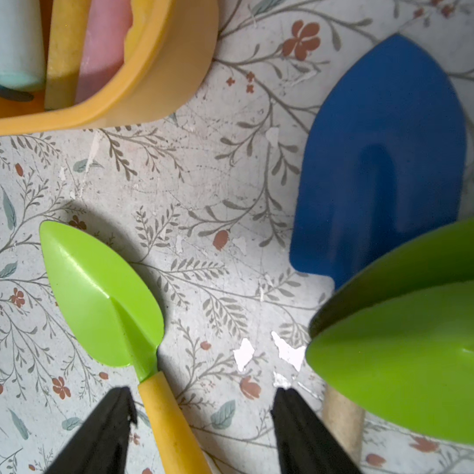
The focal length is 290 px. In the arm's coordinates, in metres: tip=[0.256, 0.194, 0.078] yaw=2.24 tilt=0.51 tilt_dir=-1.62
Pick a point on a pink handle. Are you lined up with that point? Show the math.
Pink handle: at (102, 39)
Going straight down, the gripper lands at: (258, 318)
Error right in the image ≈ -0.071 m
Error up in the image ≈ 0.130 m
Image right, in the arm's axes = (cos(yaw), sin(yaw)) = (cos(2.24), sin(2.24)) = (-0.620, 0.784)
Image up, in the arm's axes = (-sin(yaw), cos(yaw)) = (-0.784, -0.620)
Move = error right × image right + error up × image up = -0.071 × (-0.620, 0.784) + 0.130 × (-0.784, -0.620) = (-0.058, -0.136) m
Goal = tip + move = (0.256, 0.194) + (-0.058, -0.136) = (0.198, 0.058) m
Distance to move = √((-0.058)² + (-0.136)²) = 0.148 m
Lined up (within 0.02 m)? 0.148 ≥ 0.02, so no
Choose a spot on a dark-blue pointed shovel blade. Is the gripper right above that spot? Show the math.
Dark-blue pointed shovel blade: at (380, 160)
Going straight down, the gripper lands at: (258, 318)
Error right in the image ≈ 0.052 m
Error up in the image ≈ 0.076 m
Image right, in the arm's axes = (cos(yaw), sin(yaw)) = (cos(2.24), sin(2.24)) = (-0.620, 0.784)
Image up, in the arm's axes = (-sin(yaw), cos(yaw)) = (-0.784, -0.620)
Move = error right × image right + error up × image up = 0.052 × (-0.620, 0.784) + 0.076 × (-0.784, -0.620) = (-0.092, -0.006) m
Goal = tip + move = (0.256, 0.194) + (-0.092, -0.006) = (0.164, 0.188) m
Distance to move = √((-0.092)² + (-0.006)²) = 0.092 m
Lined up (within 0.02 m)? 0.092 ≥ 0.02, so no
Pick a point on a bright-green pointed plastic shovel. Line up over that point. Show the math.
Bright-green pointed plastic shovel: at (108, 296)
Going straight down, the gripper lands at: (258, 318)
Error right in the image ≈ -0.098 m
Error up in the image ≈ 0.000 m
Image right, in the arm's axes = (cos(yaw), sin(yaw)) = (cos(2.24), sin(2.24)) = (-0.620, 0.784)
Image up, in the arm's axes = (-sin(yaw), cos(yaw)) = (-0.784, -0.620)
Move = error right × image right + error up × image up = -0.098 × (-0.620, 0.784) + 0.000 × (-0.784, -0.620) = (0.061, -0.077) m
Goal = tip + move = (0.256, 0.194) + (0.061, -0.077) = (0.317, 0.117) m
Distance to move = √(0.061² + (-0.077)²) = 0.098 m
Lined up before the move (within 0.02 m)? 0.098 ≥ 0.02, so no
